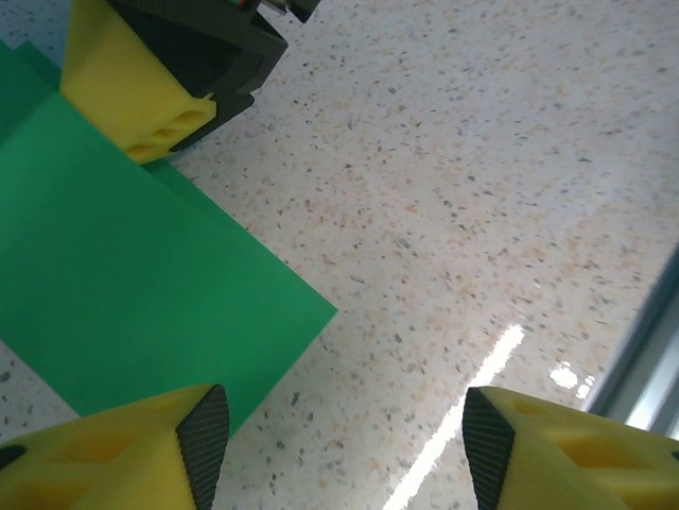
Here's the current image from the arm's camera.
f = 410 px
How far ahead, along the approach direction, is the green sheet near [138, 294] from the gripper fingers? 1.9 inches
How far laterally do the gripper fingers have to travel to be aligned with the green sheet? 2.8 inches to the left
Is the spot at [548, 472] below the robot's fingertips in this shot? yes
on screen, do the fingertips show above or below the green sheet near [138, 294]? below
